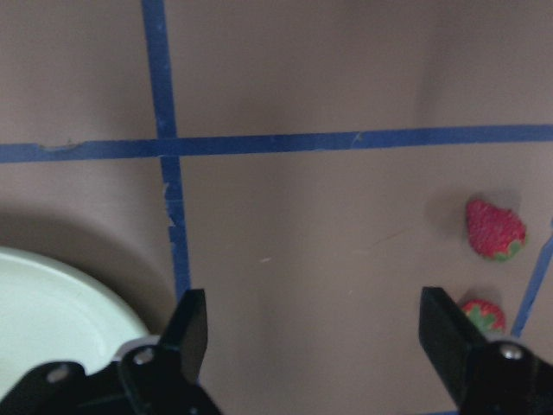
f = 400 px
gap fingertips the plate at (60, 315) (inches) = 6
